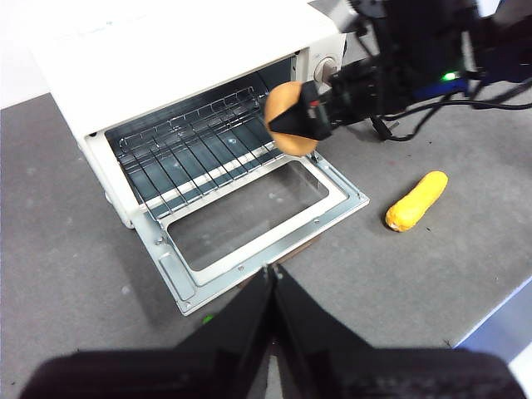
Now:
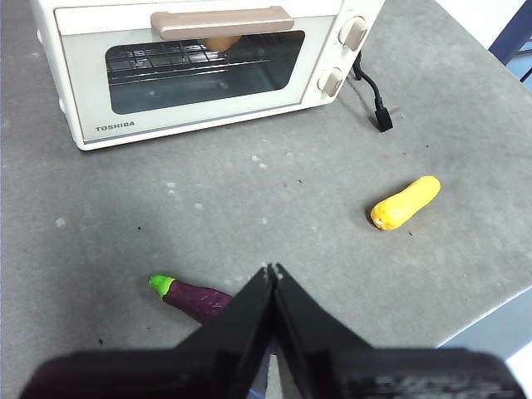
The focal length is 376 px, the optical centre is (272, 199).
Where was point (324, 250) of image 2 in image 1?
[349, 263]
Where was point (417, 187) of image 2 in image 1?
[424, 185]
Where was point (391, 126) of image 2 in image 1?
[390, 134]
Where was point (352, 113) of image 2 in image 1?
[353, 131]
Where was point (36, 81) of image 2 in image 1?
[85, 179]
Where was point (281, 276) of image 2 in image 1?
on the gripper
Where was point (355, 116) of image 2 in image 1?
[356, 134]
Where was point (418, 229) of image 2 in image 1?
[435, 223]
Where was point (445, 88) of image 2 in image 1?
hidden
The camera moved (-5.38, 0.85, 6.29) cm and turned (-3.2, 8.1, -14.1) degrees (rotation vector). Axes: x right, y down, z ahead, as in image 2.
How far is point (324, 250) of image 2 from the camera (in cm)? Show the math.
Match in image 1: (349, 263)
Lens distortion: small
Corrected for the turn = (349, 263) rotated by (3.2, -8.1, 14.1) degrees = (280, 251)
Disparity in x = 280 − 324 = -44 px
Pixels from centre = 280 − 272 = 8 px
Depth = (focal length × move right − pixels from centre × move ahead) / disparity = (376 × (-5.38) − 8 × 6.29) / (-44) = (-2022.88 − 50.32) / (-44) = -2073.2 / (-44) = 47.1 cm
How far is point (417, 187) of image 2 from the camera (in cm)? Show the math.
Match in image 1: (424, 185)
Lens distortion: small
Corrected for the turn = (424, 185) rotated by (3.2, -8.1, 14.1) degrees = (367, 195)
Disparity in x = 367 − 417 = -50 px
Pixels from centre = 367 − 272 = 95 px
Depth = (focal length × move right − pixels from centre × move ahead) / disparity = (376 × (-5.38) − 95 × 6.29) / (-50) = (-2022.88 − 597.55) / (-50) = -2620.43 / (-50) = 52.4 cm
